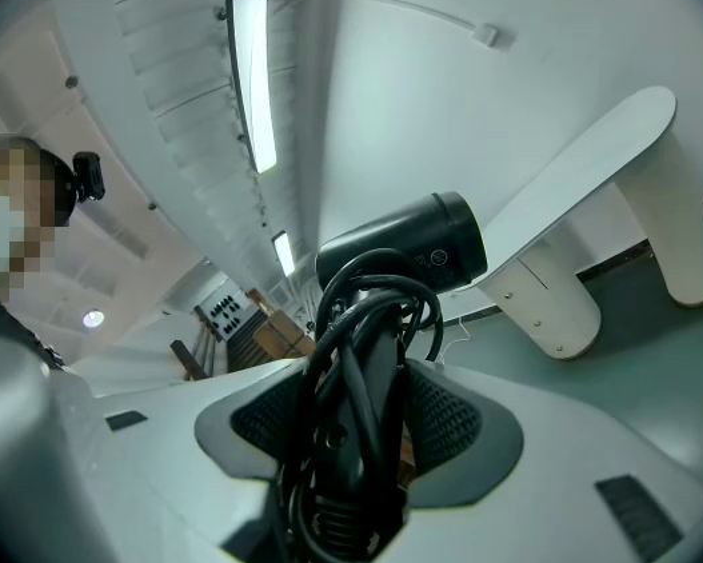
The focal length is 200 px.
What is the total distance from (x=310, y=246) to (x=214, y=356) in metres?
2.900

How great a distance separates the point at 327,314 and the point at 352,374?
0.117 ft

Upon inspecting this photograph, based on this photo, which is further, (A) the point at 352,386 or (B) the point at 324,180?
(B) the point at 324,180

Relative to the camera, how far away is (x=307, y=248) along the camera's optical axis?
3.860 metres

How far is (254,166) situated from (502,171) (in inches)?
63.98

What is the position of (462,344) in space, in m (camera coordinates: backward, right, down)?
(-1.904, 1.144, 0.677)

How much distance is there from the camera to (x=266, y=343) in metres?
0.747

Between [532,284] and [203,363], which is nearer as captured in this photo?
[532,284]

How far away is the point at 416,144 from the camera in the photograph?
1.073m

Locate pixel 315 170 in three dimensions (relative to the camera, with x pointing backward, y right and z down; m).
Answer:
(-1.927, -0.389, -1.172)

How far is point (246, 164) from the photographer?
1.531m

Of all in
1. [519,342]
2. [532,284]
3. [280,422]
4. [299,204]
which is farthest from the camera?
[299,204]

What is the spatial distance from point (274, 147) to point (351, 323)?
1606 millimetres

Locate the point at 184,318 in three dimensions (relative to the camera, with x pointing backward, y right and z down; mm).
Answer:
(-3740, -3677, 870)

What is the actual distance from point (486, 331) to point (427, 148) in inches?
66.64

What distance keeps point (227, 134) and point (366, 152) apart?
1.100 meters

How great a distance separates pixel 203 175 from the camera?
1.284 metres

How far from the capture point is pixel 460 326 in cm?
211.5

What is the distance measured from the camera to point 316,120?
1.396 m

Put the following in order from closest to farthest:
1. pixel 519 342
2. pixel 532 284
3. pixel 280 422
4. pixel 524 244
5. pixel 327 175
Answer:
1. pixel 280 422
2. pixel 524 244
3. pixel 532 284
4. pixel 519 342
5. pixel 327 175

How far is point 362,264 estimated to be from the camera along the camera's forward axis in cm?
10.7

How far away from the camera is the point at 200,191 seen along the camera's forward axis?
1.371 meters

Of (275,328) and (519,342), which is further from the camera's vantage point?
(519,342)
